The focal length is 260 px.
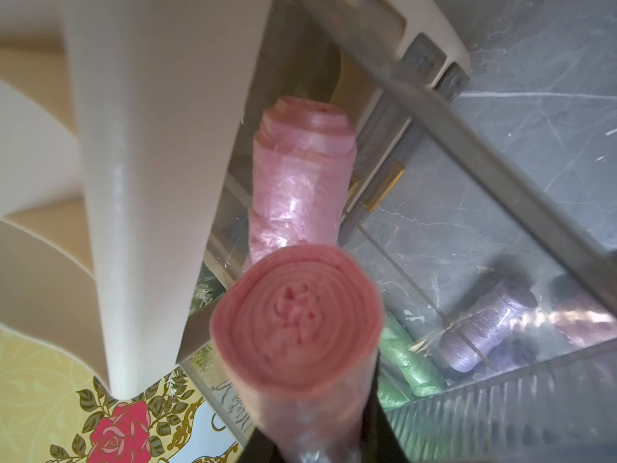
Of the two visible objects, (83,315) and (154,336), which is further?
(83,315)

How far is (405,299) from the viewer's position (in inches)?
12.29

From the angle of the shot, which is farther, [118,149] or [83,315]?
[83,315]

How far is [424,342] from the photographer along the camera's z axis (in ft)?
1.026

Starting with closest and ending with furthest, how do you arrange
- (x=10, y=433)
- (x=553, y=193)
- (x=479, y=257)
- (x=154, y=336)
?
1. (x=154, y=336)
2. (x=553, y=193)
3. (x=479, y=257)
4. (x=10, y=433)

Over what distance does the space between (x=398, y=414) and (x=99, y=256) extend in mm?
352

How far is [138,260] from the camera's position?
71mm

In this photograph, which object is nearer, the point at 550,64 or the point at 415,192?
the point at 550,64

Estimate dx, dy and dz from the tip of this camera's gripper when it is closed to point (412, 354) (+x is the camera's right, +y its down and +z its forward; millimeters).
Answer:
(119, 84, 209)

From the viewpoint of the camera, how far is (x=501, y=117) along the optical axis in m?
0.209

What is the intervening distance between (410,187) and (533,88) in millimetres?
116

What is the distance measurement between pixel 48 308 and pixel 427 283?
312 mm

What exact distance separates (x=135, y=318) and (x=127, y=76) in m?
0.075

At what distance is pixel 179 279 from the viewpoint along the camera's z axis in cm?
9.1

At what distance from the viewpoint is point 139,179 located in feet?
0.178

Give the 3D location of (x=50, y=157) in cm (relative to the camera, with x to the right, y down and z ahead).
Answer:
(-8.4, -2.2, 8.8)

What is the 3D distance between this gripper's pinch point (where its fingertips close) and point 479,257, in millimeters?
226

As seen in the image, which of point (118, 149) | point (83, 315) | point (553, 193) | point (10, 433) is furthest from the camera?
point (10, 433)

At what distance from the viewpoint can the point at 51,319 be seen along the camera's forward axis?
14.8cm

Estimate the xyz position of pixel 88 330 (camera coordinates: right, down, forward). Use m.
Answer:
(-0.123, 0.052, 0.150)

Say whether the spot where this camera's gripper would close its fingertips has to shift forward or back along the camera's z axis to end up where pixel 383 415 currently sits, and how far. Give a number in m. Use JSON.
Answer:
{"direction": "back", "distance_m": 0.025}

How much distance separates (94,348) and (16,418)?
562mm

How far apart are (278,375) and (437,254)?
257 mm

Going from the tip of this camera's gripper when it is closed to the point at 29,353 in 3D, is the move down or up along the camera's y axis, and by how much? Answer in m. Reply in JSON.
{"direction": "down", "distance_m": 0.160}

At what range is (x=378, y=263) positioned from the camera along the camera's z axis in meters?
0.318

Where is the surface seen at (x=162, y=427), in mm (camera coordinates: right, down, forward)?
(-323, 405, 586)

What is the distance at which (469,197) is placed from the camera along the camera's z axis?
0.239 m
